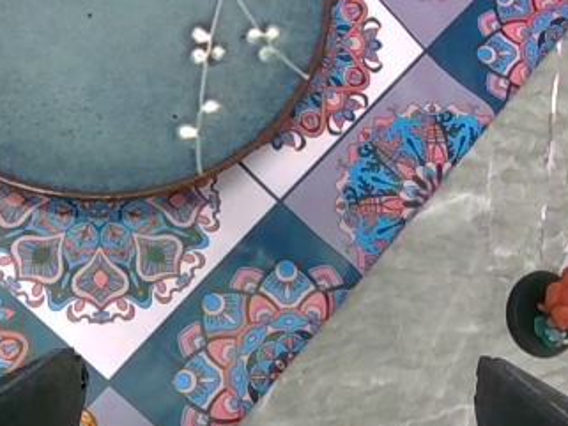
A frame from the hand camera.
Give an estimate of the distance between the spot at (154, 366) and the spot at (342, 414). In mm, please.
94 mm
depth check: the spot at (469, 48) vs the spot at (154, 366), which is farther
the spot at (469, 48)
What's the z-distance of the spot at (250, 119) from the camera? In mm, please.
320 mm
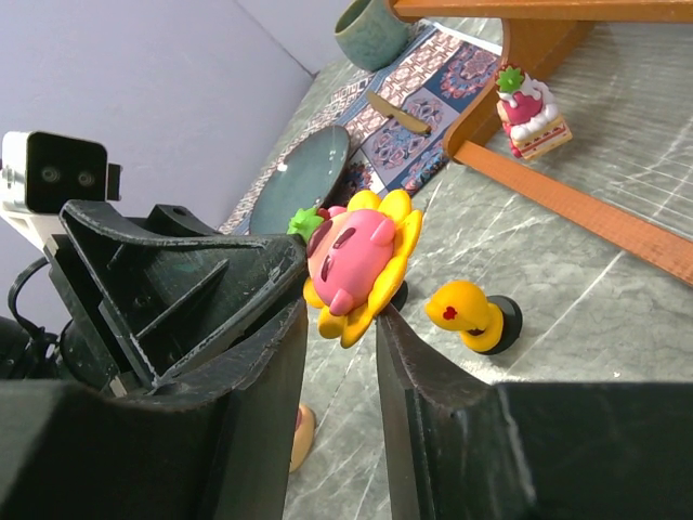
Give an estimate of the distance between the spot at (657, 104) and the spot at (132, 323). In mm, please.
370 mm
depth check: the spot at (132, 323) vs the spot at (339, 277), which is farther
the spot at (132, 323)
What's the z-distance of the spot at (533, 336) from the camera? In mm, please.
289 mm
